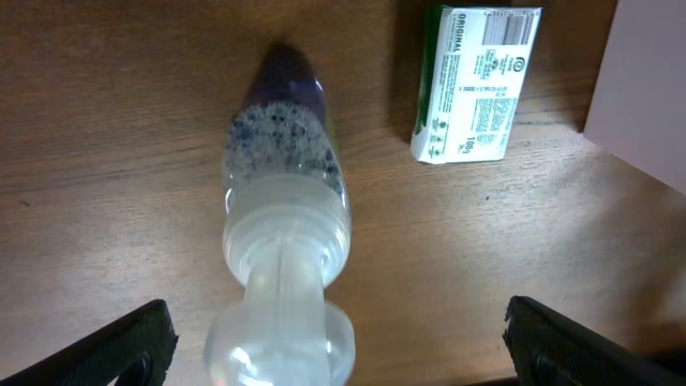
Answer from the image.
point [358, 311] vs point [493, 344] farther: Point [493, 344]
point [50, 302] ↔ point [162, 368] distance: 271 mm
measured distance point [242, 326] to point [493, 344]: 367 mm
